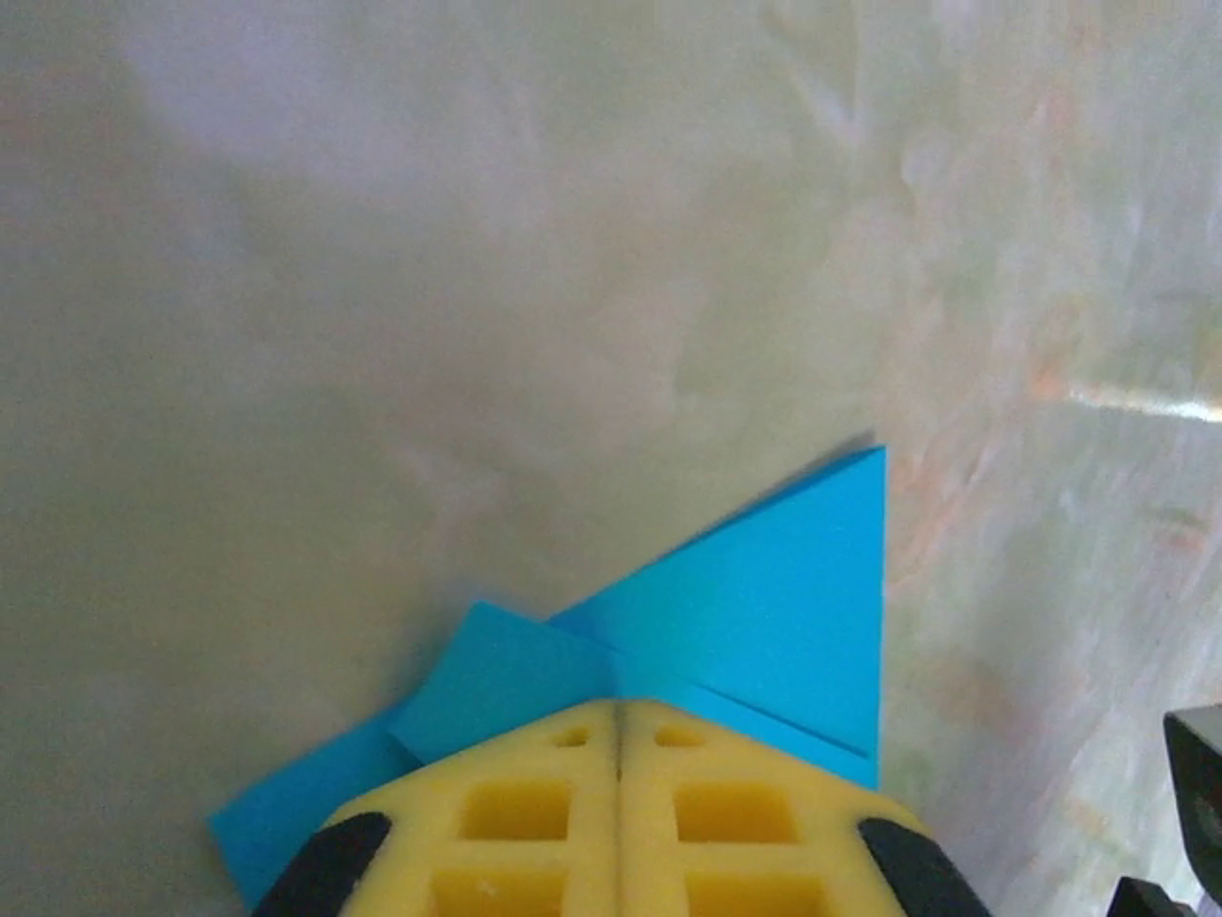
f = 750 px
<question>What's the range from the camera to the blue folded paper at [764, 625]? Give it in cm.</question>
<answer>10.7 centimeters</answer>
